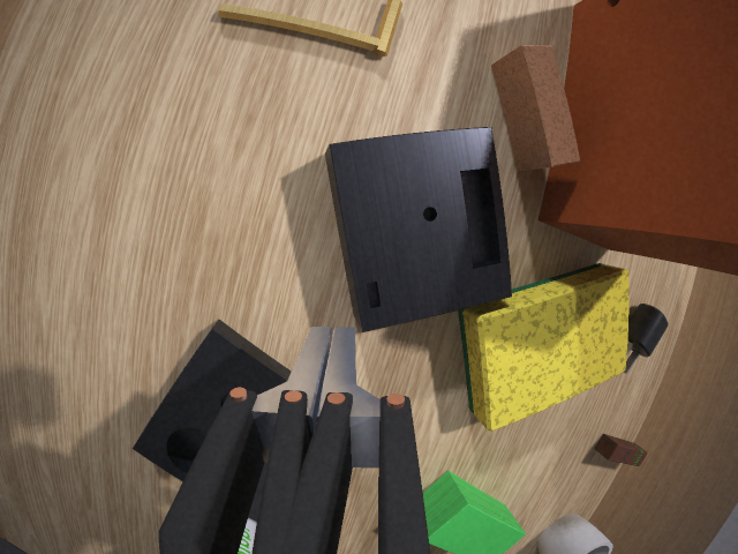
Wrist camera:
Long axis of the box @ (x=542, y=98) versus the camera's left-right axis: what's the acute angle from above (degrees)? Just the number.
76
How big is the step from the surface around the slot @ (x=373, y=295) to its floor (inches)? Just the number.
0.2
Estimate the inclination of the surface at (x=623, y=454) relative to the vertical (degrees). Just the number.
89
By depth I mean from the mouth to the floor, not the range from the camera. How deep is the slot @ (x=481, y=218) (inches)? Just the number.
0.4
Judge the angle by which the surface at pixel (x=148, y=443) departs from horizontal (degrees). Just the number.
0
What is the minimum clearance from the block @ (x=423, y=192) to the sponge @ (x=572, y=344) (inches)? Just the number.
0.2
